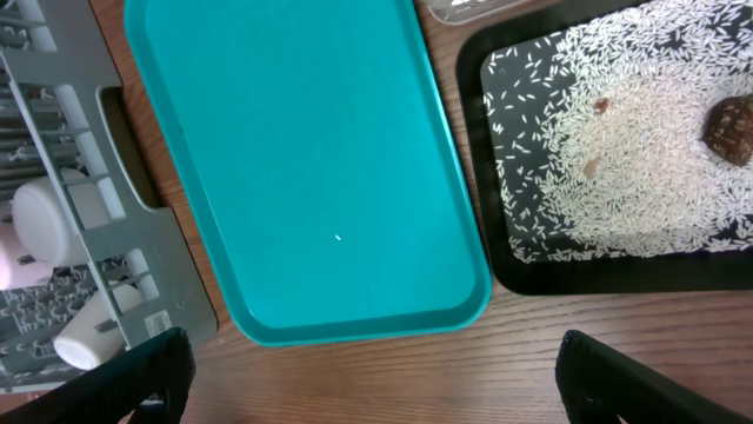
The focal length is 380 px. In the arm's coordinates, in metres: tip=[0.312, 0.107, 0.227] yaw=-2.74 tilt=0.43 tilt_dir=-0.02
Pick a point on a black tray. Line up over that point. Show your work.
Black tray: pixel (699, 271)
Going straight down, the gripper lands at: (487, 186)
Error right in the image ~ 0.142 m
Error up in the image ~ -0.046 m
Image right, in the arm's axes = (cos(yaw), sin(yaw)) = (cos(-2.74), sin(-2.74)) = (-0.920, -0.391)
Image up, in the arm's axes = (-sin(yaw), cos(yaw)) = (0.391, -0.920)
Move = error right * image right + error up * image up = 0.142 * (-0.920, -0.391) + (-0.046) * (0.391, -0.920) = (-0.149, -0.013) m
New position = tip + move = (0.312, 0.107) + (-0.149, -0.013) = (0.163, 0.094) m
Length of the move = sqrt((-0.149)**2 + (-0.013)**2) = 0.150 m
Lined up before moving (within 0.02 m)? 0.150 >= 0.02, so no
